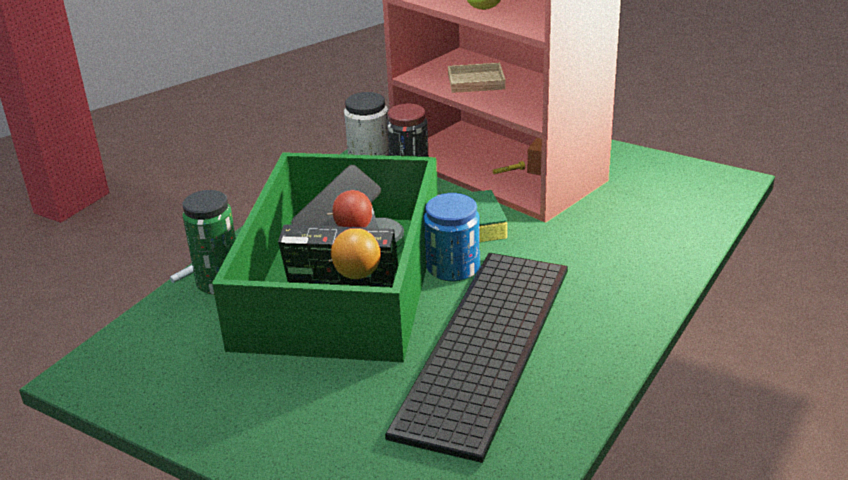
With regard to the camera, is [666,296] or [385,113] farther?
[385,113]

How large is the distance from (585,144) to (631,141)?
2188 millimetres

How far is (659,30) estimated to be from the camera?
4.758 metres

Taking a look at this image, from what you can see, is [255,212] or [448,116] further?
[448,116]

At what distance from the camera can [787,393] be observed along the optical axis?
2.660 metres

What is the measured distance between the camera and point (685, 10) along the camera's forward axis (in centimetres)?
495.6

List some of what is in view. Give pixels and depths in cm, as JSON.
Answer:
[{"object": "tray", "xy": [476, 77], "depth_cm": 182.8}]

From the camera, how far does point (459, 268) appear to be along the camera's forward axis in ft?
5.175

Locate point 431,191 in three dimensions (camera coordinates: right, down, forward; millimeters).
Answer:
(12, -78, 1647)

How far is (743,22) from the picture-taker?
479.8 cm

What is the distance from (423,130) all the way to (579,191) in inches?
11.39

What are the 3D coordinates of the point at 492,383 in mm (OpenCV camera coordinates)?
(91, 191, 1370)

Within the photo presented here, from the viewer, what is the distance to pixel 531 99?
68.92 inches

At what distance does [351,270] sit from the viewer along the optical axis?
1.458m

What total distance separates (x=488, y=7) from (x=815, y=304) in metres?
1.752

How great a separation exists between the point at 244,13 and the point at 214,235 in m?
3.176

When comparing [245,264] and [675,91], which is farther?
[675,91]

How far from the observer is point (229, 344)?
57.64 inches
